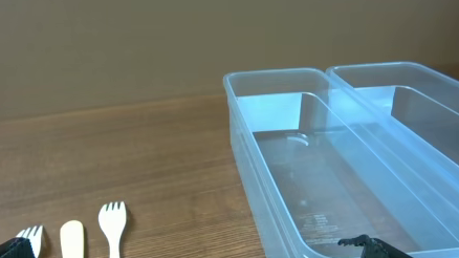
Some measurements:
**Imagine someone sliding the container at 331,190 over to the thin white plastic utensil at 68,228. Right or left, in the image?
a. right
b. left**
b.

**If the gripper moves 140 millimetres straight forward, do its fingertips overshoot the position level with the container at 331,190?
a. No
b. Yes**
a.

